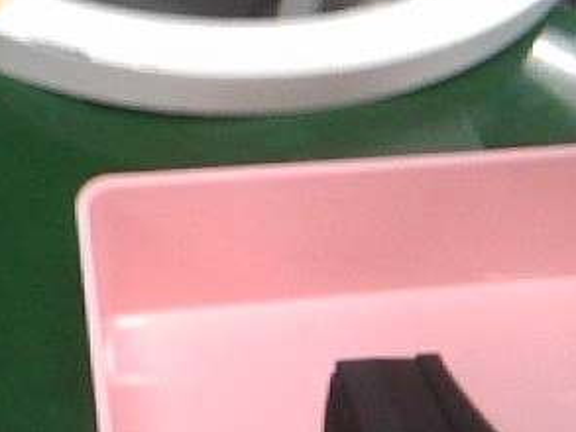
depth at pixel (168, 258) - 0.418 m
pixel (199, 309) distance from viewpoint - 0.460 m
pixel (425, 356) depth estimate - 0.112 m
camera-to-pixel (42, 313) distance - 0.449 m
